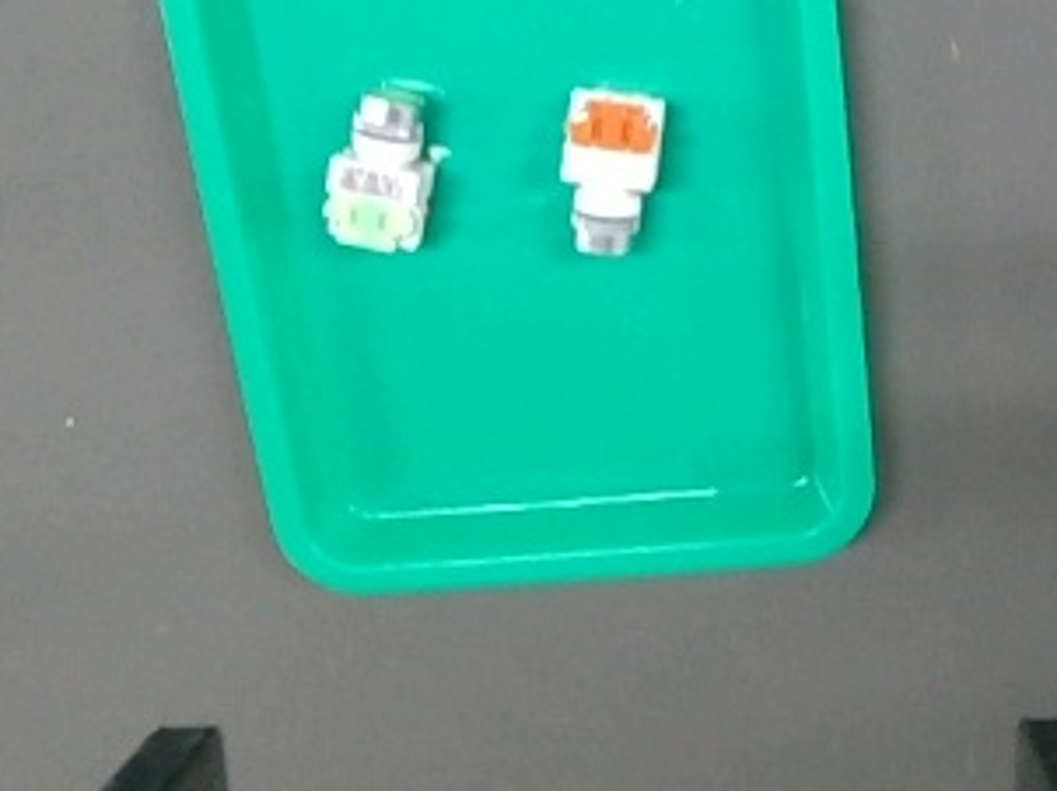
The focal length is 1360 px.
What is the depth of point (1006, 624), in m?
0.618
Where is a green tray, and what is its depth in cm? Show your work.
Position in the image: (488, 407)
Edge pixels: (205, 215), (845, 144)
Size in pixels = √((845 − 205)² + (215 − 144)²) = 644 px
Real size ≈ 26.3 cm
Depth = focal length × real size / size in pixels = 1360 × 26.3 / 644 = 55.5 cm
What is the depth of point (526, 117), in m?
0.565
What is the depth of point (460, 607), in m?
0.632
